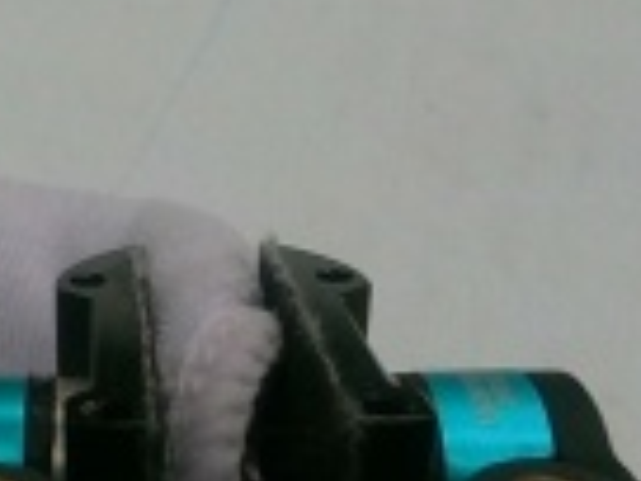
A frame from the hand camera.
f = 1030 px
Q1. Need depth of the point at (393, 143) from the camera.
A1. Roughly 18.4 centimeters

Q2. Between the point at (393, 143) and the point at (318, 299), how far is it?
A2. Roughly 9.6 centimeters

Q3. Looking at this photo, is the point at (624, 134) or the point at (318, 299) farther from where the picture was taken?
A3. The point at (624, 134)

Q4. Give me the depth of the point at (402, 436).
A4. Roughly 7.6 centimeters

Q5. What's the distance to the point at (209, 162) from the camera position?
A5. Roughly 17.9 centimeters

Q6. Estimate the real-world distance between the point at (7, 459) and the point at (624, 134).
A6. Roughly 14.0 centimeters

